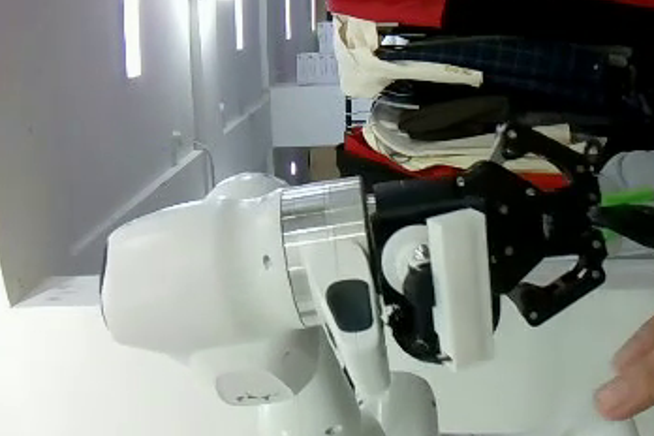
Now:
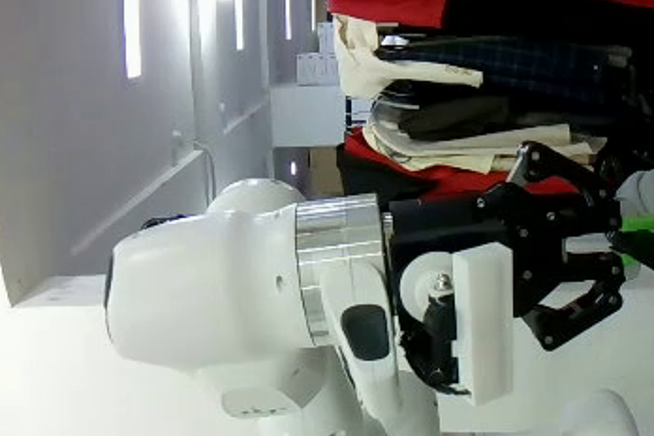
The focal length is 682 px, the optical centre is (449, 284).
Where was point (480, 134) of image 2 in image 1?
[479, 134]
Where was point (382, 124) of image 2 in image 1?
[382, 124]
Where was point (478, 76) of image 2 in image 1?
[478, 75]
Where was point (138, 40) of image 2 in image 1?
[137, 40]
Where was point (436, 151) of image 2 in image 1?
[436, 151]
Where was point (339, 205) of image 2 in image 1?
moved
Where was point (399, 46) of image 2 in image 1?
[399, 45]
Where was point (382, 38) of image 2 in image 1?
[382, 38]
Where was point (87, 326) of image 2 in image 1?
[87, 325]
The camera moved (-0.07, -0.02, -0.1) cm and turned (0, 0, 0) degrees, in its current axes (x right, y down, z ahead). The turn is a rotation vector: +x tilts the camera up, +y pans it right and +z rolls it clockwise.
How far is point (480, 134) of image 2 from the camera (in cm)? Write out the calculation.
In image 1: (479, 134)
Lens distortion: small
With the camera's turn undone = (479, 134) rotated by (0, 0, 0) degrees = (479, 134)
Disparity in x = 479 − 480 = -1 px, too small to triangulate
Depth ≈ 185.5 cm
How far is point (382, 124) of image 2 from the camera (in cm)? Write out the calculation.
In image 1: (382, 124)
Lens distortion: small
With the camera's turn undone = (382, 124) rotated by (0, 0, 0) degrees = (382, 124)
Disparity in x = 382 − 382 = 0 px, too small to triangulate
Depth ≈ 181.4 cm
